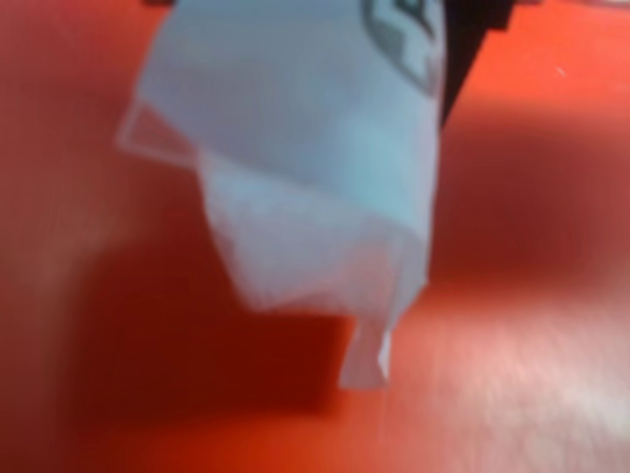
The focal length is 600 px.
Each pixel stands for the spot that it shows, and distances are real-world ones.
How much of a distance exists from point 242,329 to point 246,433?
1.9 cm

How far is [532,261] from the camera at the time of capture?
0.402 ft

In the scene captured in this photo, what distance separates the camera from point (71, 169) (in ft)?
0.434

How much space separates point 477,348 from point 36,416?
84 millimetres

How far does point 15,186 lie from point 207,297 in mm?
49

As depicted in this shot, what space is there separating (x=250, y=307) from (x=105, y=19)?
0.082 m

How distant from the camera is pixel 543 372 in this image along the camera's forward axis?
115 mm

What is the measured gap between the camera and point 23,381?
4.55 inches

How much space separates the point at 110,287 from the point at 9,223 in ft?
0.088

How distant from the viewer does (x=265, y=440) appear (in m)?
0.111

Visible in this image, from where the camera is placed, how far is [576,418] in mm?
112

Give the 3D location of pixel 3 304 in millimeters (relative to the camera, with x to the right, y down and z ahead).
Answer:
(-62, 15, 121)

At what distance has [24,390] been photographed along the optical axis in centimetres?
11.5

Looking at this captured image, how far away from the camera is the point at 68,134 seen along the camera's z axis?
13.6cm

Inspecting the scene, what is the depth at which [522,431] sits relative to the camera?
11.1 centimetres

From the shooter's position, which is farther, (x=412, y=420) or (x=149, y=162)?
(x=149, y=162)

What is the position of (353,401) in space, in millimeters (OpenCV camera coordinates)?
(7, 32, 113)

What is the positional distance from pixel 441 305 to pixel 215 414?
4.8cm

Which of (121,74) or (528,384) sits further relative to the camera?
(121,74)

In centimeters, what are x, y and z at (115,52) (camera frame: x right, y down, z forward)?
(-4.8, -4.2, 14.4)

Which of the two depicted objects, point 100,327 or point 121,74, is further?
point 121,74
